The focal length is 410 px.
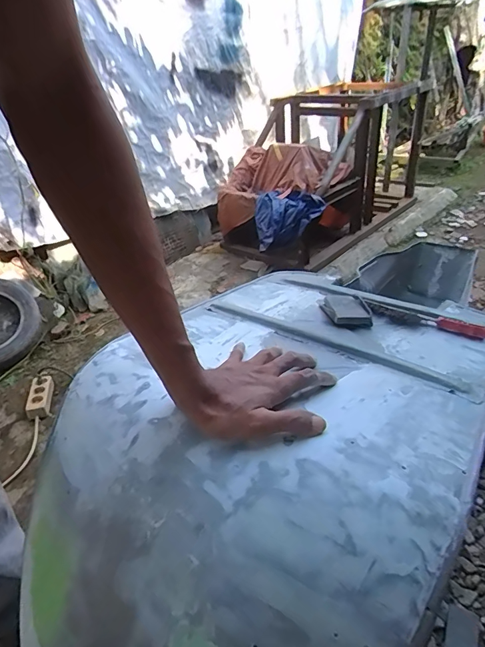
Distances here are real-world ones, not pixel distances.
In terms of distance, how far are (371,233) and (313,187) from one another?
0.524 m

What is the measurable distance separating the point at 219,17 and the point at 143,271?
6.865 feet

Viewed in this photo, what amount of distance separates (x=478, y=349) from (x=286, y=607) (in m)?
0.447

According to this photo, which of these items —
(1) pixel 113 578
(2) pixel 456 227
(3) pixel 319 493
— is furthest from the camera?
(2) pixel 456 227

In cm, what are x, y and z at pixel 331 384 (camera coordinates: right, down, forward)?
(10.5, 7.2, 47.8)

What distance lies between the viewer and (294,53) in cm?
241.1

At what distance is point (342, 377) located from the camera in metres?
0.504

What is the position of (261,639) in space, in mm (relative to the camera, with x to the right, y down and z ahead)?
(15, 245, 314)

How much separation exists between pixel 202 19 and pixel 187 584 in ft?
7.265

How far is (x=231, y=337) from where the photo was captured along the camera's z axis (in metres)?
0.592

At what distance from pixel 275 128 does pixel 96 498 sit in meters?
2.164

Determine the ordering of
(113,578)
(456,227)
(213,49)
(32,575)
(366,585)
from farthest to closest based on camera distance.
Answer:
(456,227), (213,49), (32,575), (113,578), (366,585)

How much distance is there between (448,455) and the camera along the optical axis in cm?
38.6

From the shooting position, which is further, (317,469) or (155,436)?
(155,436)

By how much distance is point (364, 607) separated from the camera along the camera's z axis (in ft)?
0.994

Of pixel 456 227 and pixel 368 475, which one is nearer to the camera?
pixel 368 475

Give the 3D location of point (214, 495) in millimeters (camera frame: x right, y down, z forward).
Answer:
(-25, 154, 366)

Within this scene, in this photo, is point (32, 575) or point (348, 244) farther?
point (348, 244)

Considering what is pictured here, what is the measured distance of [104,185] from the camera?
0.317 meters

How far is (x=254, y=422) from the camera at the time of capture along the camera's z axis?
384 millimetres

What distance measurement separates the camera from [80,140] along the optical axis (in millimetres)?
297

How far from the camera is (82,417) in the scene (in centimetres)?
47.4

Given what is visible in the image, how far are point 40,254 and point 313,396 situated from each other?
5.168ft
